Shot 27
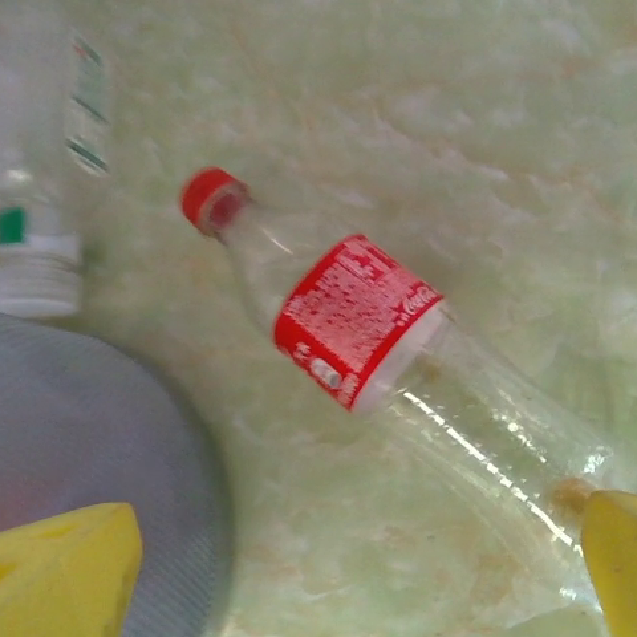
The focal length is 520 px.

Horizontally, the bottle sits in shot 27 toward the left.
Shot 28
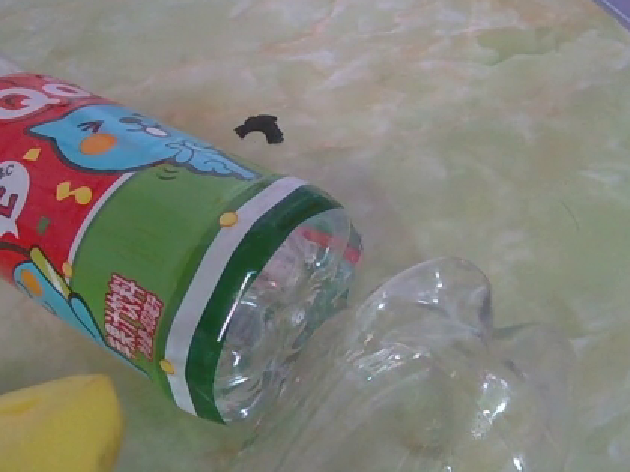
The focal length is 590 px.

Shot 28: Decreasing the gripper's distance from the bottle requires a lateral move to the left.
